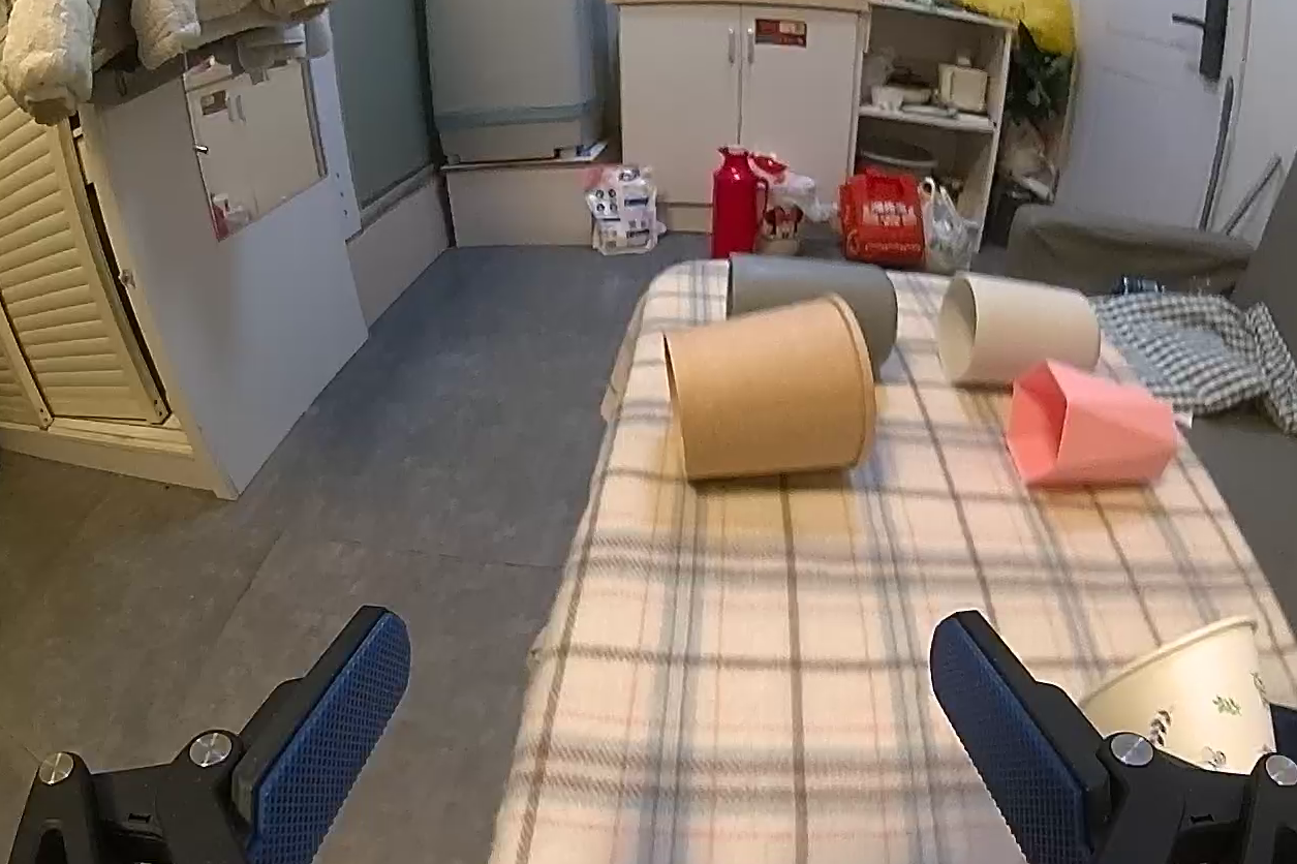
> Would `dist(the brown paper cup at pixel (x=774, y=391)) < dist(the red bottle at pixel (x=740, y=190))` evaluate to true, with dist measured from the camera?
Yes
> With y growing downward, would a filter keeping objects whose y is smaller than the y of the brown paper cup at pixel (x=774, y=391) keep the red bottle at pixel (x=740, y=190)?
Yes
> If you spun the picture half a turn, which of the brown paper cup at pixel (x=774, y=391) or the red bottle at pixel (x=740, y=190) would sit higher in the frame?
The brown paper cup
> If a point cloud filter discards everything beyond a cutoff distance, which of the red bottle at pixel (x=740, y=190) or the grey cup at pixel (x=763, y=283) could survive while the other is cut?
The grey cup
